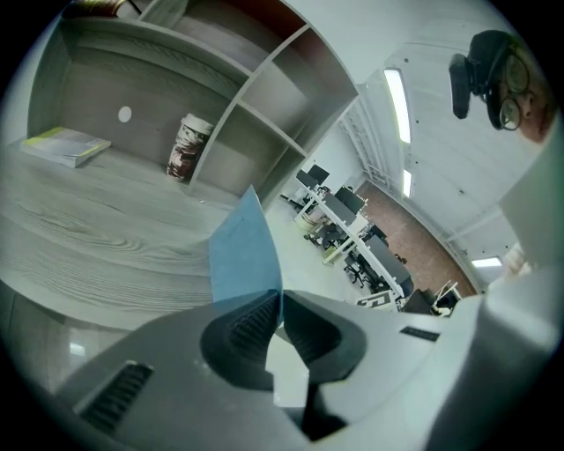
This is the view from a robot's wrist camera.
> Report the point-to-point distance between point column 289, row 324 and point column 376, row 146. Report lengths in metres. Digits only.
4.55
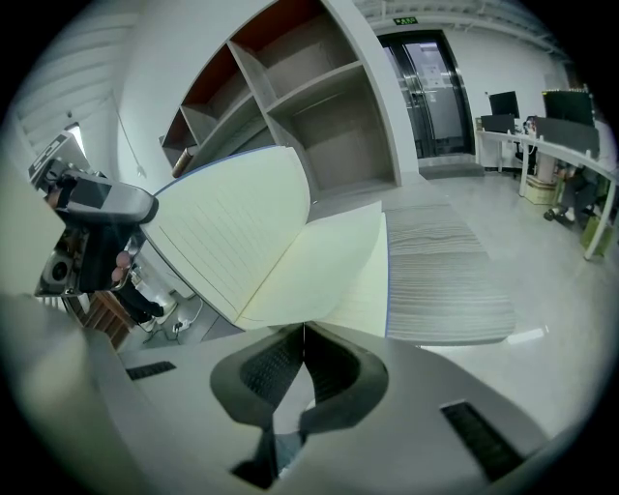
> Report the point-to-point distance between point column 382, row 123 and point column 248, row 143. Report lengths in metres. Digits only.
0.48
